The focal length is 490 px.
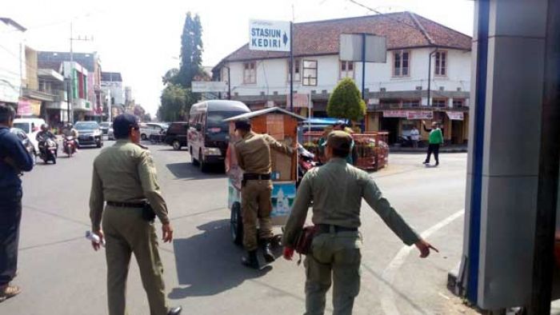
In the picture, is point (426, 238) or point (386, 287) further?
point (426, 238)

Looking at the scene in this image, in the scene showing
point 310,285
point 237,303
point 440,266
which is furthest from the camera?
point 440,266

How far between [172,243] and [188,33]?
55.3 metres

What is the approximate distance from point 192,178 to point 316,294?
38.7ft

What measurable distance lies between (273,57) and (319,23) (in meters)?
5.57

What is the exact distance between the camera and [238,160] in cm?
616

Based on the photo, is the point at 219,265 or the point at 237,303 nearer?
the point at 237,303

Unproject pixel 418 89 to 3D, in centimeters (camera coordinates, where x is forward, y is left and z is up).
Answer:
(3328, -946, 469)

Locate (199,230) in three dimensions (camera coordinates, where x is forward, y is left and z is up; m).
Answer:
(8.12, 1.35, -1.22)

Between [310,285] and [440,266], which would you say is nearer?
[310,285]

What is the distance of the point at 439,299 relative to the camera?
5.07 m

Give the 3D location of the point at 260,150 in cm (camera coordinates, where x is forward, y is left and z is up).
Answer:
(613, 25, 9)

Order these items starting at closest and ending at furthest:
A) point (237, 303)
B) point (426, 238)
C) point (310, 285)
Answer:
point (310, 285) < point (237, 303) < point (426, 238)

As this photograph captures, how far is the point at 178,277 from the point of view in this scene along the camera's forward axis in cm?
577

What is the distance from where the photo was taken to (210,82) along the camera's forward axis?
39062 mm

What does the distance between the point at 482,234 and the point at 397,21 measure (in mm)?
34907

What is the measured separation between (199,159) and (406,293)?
42.7 feet

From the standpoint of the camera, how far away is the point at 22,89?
40781 millimetres

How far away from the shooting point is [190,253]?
22.2ft

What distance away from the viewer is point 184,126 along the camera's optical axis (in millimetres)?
31094

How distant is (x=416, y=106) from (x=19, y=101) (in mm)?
30798

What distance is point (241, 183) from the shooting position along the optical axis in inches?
254

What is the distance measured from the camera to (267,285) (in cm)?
548
